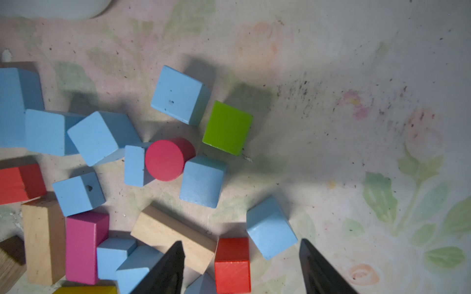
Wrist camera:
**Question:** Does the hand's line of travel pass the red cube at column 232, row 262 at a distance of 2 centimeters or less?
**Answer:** No.

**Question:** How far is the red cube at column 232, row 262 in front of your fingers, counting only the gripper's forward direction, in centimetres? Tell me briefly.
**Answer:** Looks like 2.1 centimeters.

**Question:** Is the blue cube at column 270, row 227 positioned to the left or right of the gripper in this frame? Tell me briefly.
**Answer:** I'm going with right.

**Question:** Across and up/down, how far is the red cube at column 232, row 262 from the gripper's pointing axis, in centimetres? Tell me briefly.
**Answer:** Go 0.5 centimeters left and 4.7 centimeters down.

